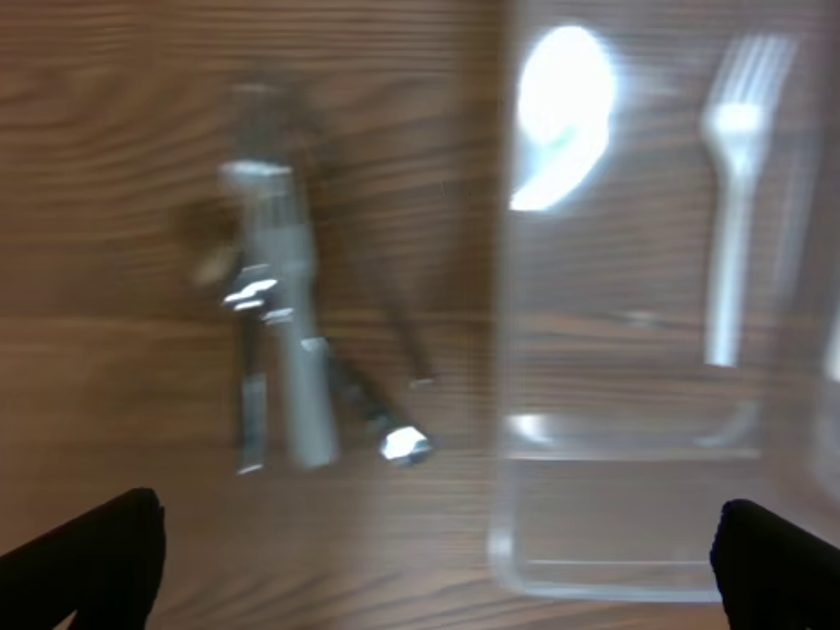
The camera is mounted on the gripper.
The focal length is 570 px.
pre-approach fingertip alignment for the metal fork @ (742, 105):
6.2 inches right, then 1.6 inches up
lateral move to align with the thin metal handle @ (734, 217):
6.2 inches right
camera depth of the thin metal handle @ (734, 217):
12.1 inches
